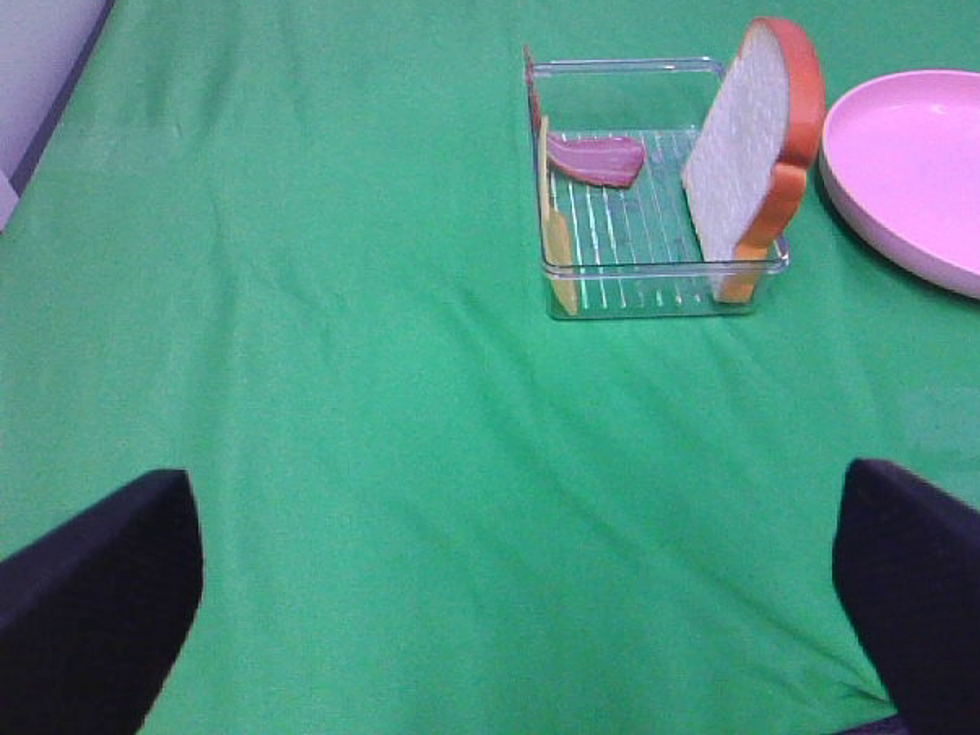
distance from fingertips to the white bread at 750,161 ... 34.6 centimetres
